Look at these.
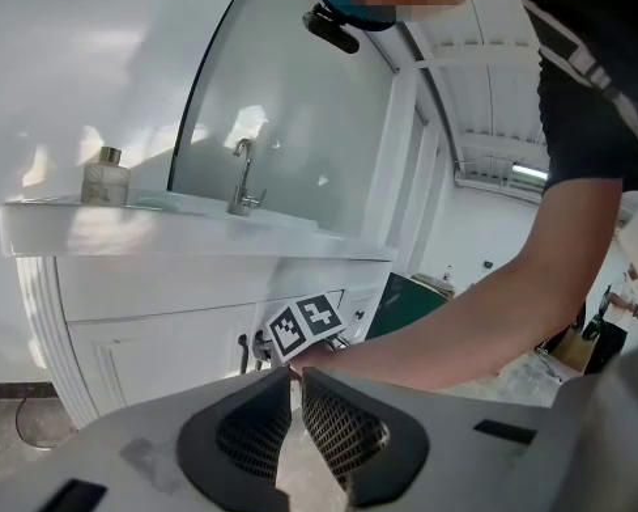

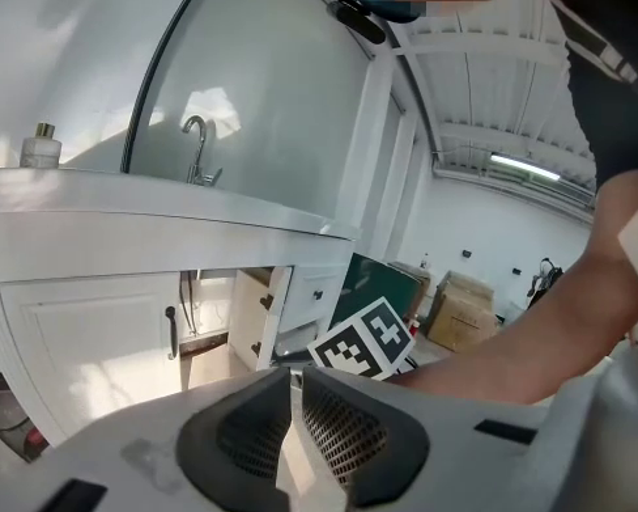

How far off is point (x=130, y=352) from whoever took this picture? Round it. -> ~22 cm
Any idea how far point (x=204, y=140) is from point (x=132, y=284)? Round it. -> ~57 cm
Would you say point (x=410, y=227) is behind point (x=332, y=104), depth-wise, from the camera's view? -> yep
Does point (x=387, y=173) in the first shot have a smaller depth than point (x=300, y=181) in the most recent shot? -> nope
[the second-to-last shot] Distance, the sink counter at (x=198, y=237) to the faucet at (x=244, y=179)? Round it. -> ~54 cm
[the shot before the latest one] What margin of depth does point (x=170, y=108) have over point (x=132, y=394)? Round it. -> ~25 cm
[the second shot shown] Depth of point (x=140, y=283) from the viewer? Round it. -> ~22 cm
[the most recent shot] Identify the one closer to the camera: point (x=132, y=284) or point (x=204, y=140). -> point (x=132, y=284)
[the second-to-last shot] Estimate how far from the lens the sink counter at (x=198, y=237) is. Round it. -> ~19 cm
